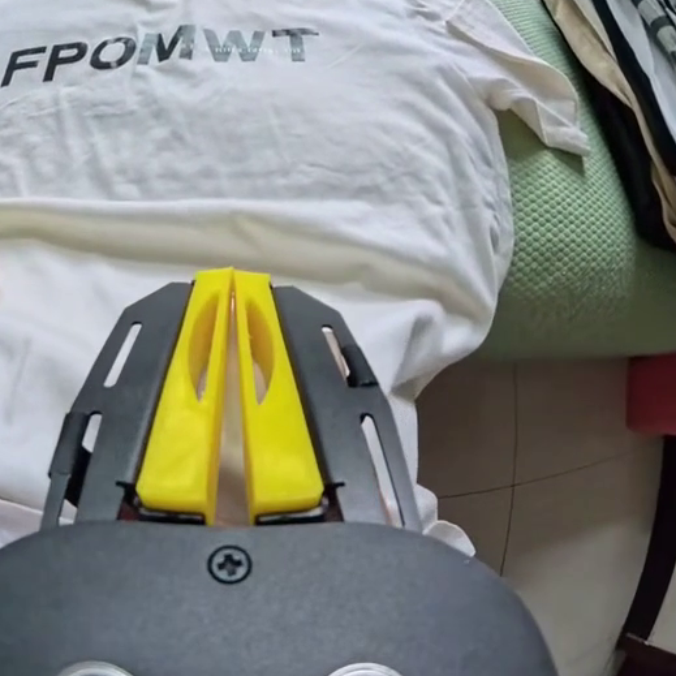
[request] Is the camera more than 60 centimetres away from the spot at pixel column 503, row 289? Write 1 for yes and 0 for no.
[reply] 0
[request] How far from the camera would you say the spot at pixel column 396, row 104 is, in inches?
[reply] 9.2 inches
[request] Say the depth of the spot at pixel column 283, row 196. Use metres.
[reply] 0.210 metres
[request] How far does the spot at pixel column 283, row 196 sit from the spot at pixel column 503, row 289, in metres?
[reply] 0.169 metres
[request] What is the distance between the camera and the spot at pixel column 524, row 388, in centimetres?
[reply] 78.4 centimetres
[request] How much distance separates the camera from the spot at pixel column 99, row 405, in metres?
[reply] 0.066 metres
